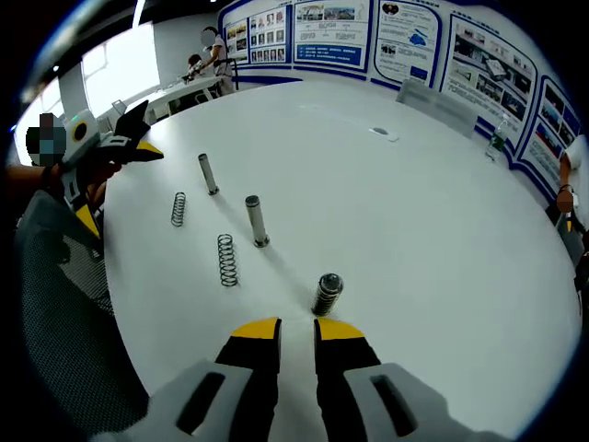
At what distance from the camera does the spot at (367,160) appear? Answer in meters.
Answer: 0.307 metres
What depth does the camera see the spot at (387,105) at? Answer in meters.
Answer: 0.634 metres
Determine the distance from the spot at (294,192) to the spot at (171,365). Answer in meters.
Answer: 0.238 metres
Which object has the greater depth, the spot at (171,365) or the spot at (201,175)?
Answer: the spot at (201,175)
Does the spot at (224,109) lie beyond 0.71 metres of the camera?
Answer: no
Depth to the spot at (279,161), please. Answer in meters.
Answer: 0.294 metres
